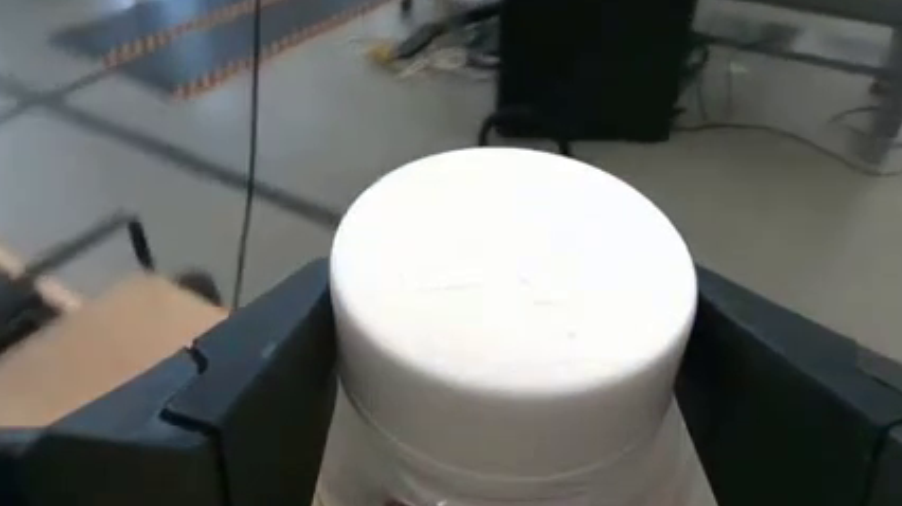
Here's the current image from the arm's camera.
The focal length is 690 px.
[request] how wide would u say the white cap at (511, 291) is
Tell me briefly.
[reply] Approximately 45mm.
